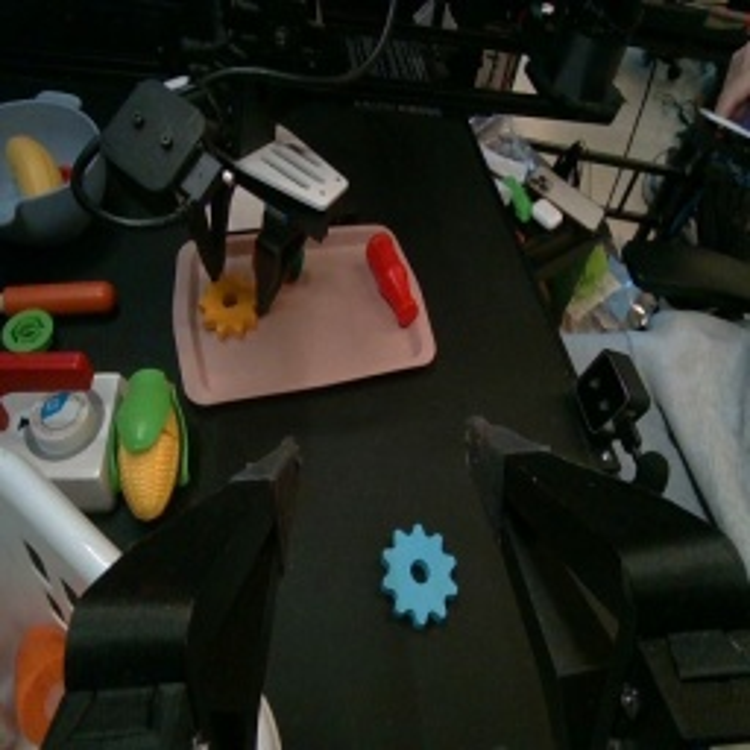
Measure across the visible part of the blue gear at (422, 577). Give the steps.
True size ≈ 4.3 cm
Edges: (388, 577), (449, 577)
Size in the image = 449 - 388 = 61 px
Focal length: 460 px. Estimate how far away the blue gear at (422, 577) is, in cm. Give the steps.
Distance from the camera = focal length · true size / size in the image = 460 · 4.3 / 61 = 32.4 cm
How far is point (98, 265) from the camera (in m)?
0.429
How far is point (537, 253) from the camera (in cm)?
94.2
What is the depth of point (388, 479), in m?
0.363
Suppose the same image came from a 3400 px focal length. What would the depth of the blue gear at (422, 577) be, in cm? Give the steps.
Distance from the camera = focal length · true size / size in the image = 3400 · 4.3 / 61 = 239.7 cm
